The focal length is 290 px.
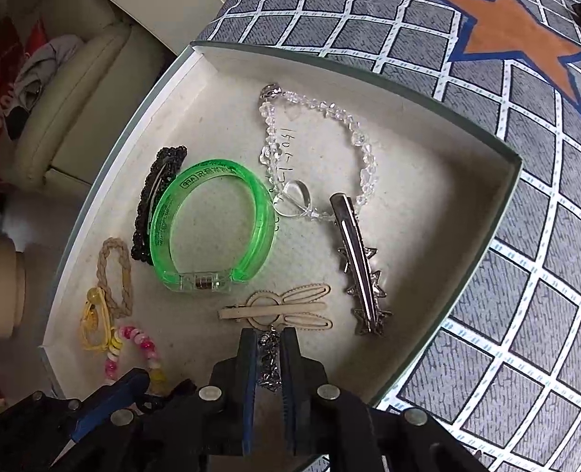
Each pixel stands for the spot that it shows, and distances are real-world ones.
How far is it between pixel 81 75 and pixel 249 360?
36.27 inches

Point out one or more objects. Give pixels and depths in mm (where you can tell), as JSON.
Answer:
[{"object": "bunched silver chain", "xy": [269, 362]}, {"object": "white tray", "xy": [367, 87], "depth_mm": 118}, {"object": "beige rabbit clip", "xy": [273, 313], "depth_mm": 133}]

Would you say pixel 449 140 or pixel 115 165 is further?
pixel 115 165

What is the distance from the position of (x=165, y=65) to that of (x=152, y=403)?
4.110ft

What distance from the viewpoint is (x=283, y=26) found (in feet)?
0.595

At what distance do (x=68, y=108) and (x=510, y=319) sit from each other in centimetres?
95.3

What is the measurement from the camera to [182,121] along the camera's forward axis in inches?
7.48

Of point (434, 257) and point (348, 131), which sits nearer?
point (434, 257)

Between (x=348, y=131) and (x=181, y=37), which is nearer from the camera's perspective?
(x=348, y=131)

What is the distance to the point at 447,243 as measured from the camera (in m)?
0.115

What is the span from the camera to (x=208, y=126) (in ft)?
0.584

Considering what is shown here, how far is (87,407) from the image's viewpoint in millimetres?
98

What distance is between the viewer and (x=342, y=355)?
4.75 inches

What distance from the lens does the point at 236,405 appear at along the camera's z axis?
0.071m

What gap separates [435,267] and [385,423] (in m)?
0.072

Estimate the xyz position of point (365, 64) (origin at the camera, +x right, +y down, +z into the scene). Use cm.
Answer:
(4.8, -10.6, 15.1)

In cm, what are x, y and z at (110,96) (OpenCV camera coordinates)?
(-57.8, -48.5, 73.9)

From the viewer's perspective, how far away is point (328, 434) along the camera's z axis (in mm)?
64
